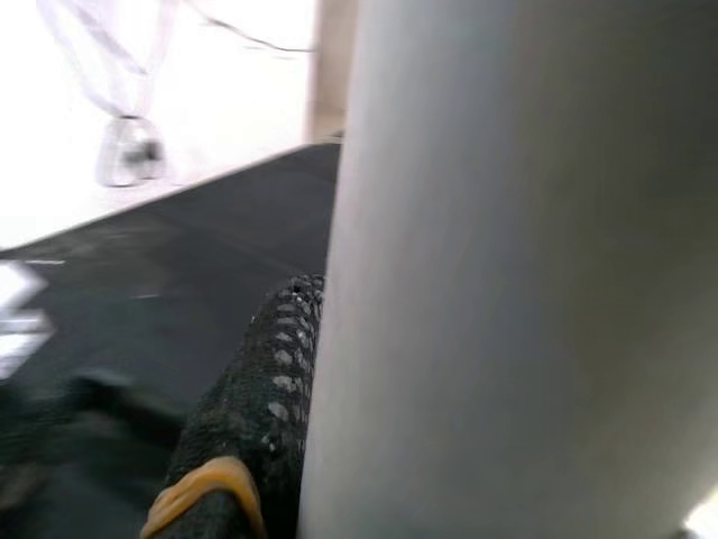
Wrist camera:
Operator: How far is point (489, 297) to point (311, 289)? Answer in mm.
Robot: 48
Operator: At what distance from the camera does point (273, 455) appear? Answer in mm.
Robot: 61
Operator: how far away is point (443, 467) from the camera in this shot
Answer in mm.
Robot: 57
Operator: What's the 3D distance point (443, 467) to point (431, 121)? Answer in mm.
Robot: 42
Operator: What depth would a depth sensor at the camera report for point (431, 121)? Answer in mm.
Robot: 49
Operator: Which is farther from the spot the photo was taken from, point (246, 348) or point (489, 297)?
Robot: point (246, 348)
Operator: Compute the depth of point (392, 469) in camera coordinates. Answer in mm.
Robot: 60
